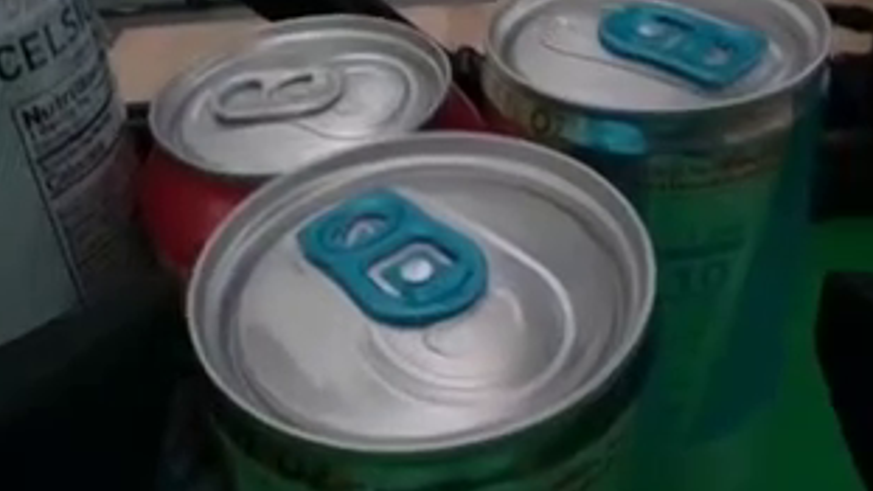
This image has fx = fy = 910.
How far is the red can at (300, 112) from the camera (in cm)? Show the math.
Actual size ≈ 5.9 cm
Opposite edges: (137, 192), (438, 46)
Size in the image = √((438 − 137)² + (192 − 46)²) = 335 px
Distance from the camera = focal length × actual size / size in the image = 910 × 5.9 / 335 = 16.0 cm
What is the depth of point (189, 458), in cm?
19.0
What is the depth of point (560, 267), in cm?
10.0
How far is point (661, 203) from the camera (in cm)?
12.9
